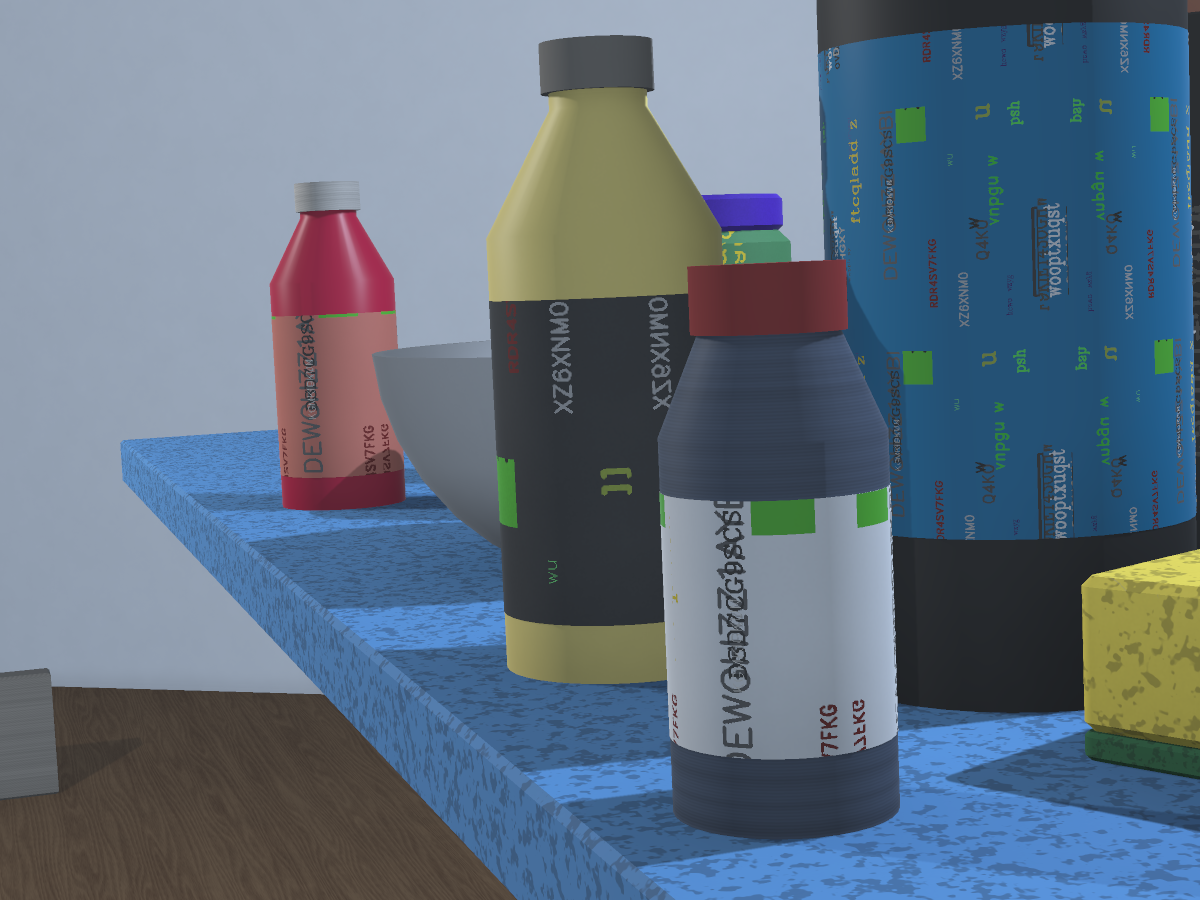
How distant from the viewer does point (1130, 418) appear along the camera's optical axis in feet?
1.494

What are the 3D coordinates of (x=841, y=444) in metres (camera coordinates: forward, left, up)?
(0.363, -0.044, 0.001)

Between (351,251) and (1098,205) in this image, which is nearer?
(1098,205)

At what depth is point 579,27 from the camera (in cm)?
370.3

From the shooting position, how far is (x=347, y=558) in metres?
0.755

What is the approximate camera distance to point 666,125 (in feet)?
12.039

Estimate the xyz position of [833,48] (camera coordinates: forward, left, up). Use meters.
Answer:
(0.473, -0.055, 0.095)

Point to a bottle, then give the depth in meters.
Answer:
(333, 358), 0.905 meters

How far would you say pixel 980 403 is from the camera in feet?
1.486

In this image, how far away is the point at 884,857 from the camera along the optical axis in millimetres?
353

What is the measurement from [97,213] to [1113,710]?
3.864 m

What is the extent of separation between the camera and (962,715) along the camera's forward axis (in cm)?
45.8

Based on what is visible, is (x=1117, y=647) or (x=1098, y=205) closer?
(x=1117, y=647)

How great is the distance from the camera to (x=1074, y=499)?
453 millimetres

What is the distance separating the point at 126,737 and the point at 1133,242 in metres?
3.456

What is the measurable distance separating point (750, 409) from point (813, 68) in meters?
3.300

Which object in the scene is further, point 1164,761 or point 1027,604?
point 1027,604

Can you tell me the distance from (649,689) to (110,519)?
3770 millimetres
